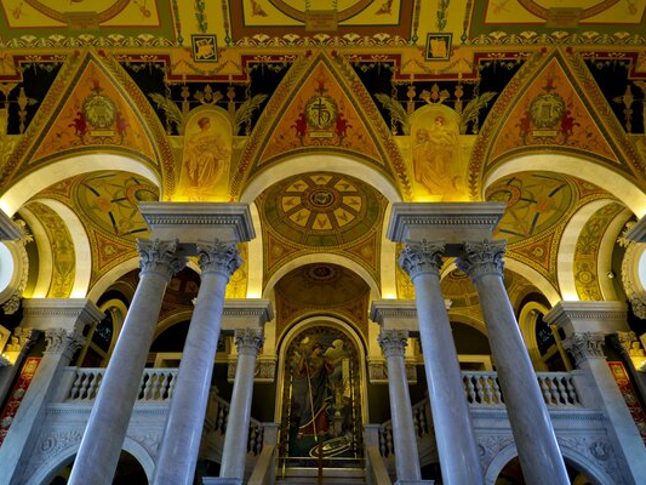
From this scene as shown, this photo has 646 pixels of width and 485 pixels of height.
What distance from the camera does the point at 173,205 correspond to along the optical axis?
267 inches

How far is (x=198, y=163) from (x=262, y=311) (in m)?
4.00

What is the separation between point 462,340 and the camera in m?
14.2

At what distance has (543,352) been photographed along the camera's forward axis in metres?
12.6

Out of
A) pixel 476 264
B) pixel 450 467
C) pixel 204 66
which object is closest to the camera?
pixel 450 467

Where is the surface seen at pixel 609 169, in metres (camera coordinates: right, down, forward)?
(4.71, -1.21, 7.41)

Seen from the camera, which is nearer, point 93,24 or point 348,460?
point 93,24

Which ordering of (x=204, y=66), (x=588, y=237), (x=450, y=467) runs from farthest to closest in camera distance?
(x=588, y=237) > (x=204, y=66) > (x=450, y=467)

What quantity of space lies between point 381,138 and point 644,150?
4251 millimetres

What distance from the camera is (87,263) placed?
35.2 ft

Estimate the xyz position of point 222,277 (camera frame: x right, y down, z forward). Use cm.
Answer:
(-145, 50, 644)

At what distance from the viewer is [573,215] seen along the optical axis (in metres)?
10.3

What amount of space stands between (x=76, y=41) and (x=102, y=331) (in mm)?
8046

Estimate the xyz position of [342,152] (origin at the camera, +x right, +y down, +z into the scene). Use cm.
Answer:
(34, -157, 780)

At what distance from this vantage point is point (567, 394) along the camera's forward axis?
380 inches

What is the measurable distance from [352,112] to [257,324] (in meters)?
5.09

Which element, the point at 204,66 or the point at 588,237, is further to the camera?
the point at 588,237

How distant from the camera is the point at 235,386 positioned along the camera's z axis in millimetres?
9061

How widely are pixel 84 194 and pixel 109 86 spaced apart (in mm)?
3532

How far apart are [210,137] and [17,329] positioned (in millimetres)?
6374

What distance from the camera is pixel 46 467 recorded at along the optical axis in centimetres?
849

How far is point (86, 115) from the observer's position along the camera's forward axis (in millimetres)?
7707

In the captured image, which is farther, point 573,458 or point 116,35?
point 573,458
